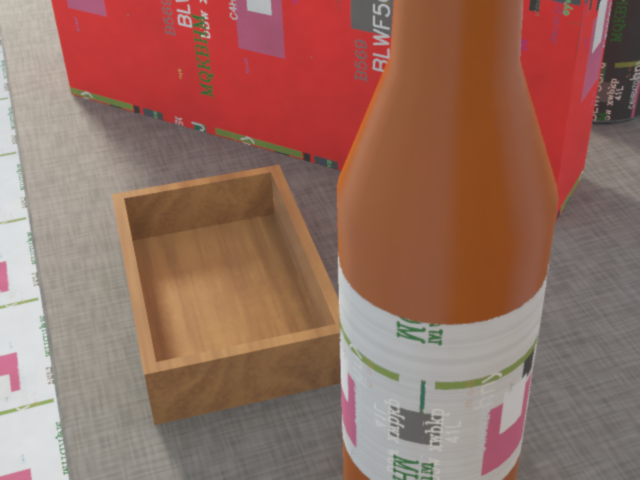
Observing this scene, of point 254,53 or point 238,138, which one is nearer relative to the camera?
point 254,53

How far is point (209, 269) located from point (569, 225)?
0.178 metres

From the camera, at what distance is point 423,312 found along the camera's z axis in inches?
9.87

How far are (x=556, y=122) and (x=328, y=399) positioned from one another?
0.539ft

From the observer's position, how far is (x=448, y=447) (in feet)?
0.925

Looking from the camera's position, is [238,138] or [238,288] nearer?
[238,288]

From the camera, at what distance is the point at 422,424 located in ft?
0.908

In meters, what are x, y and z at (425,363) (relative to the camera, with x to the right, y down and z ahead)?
(0.029, 0.034, 0.262)

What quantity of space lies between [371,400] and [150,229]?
216 mm

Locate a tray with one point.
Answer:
[226, 293]

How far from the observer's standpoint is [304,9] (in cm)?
46.8

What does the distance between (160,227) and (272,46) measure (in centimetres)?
11.0

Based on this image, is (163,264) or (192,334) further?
(163,264)

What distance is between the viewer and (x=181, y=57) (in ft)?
1.730

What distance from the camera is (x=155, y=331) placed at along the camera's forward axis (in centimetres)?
41.7

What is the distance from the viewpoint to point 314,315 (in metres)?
0.422

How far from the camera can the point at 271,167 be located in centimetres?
47.0

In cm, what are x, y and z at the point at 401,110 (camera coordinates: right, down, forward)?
(2.0, -3.1, 23.2)
